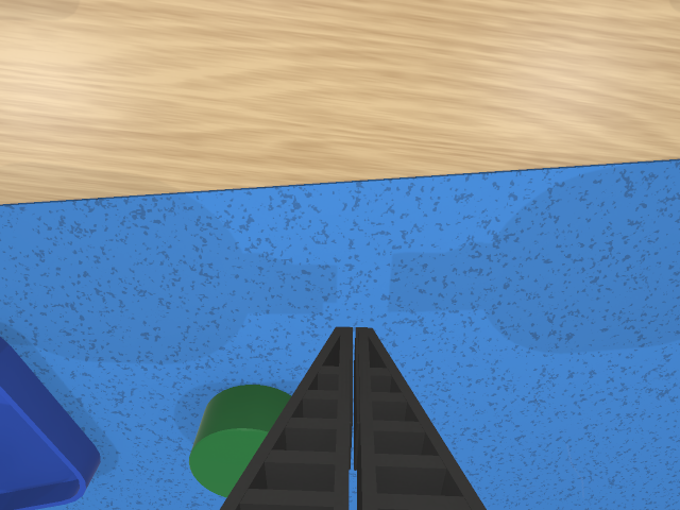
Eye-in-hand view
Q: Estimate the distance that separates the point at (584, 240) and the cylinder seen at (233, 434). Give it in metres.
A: 0.131 metres.
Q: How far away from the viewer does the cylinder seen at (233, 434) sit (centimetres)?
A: 14.1 centimetres.
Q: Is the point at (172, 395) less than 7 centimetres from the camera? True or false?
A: False.
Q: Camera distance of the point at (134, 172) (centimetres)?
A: 11.9 centimetres.
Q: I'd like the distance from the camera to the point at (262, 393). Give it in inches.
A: 6.1 inches.
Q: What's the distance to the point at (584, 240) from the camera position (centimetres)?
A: 13.0 centimetres.
